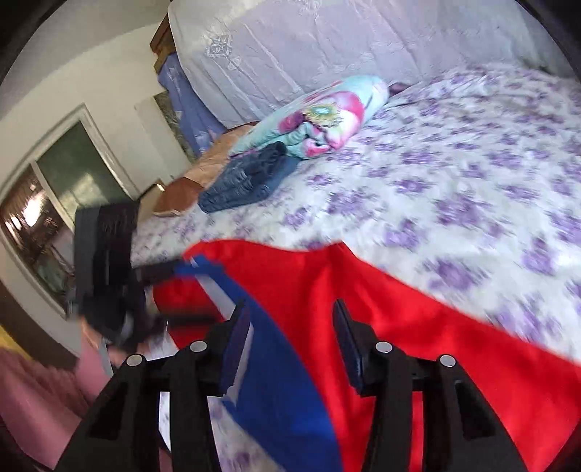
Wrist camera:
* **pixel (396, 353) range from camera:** 0.070 meters.
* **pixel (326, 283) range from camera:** 0.216 meters.
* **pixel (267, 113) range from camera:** 0.937 meters.
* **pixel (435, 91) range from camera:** 0.407 meters.
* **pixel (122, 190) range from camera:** 1.356 meters.
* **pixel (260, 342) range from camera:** 0.193 meters.
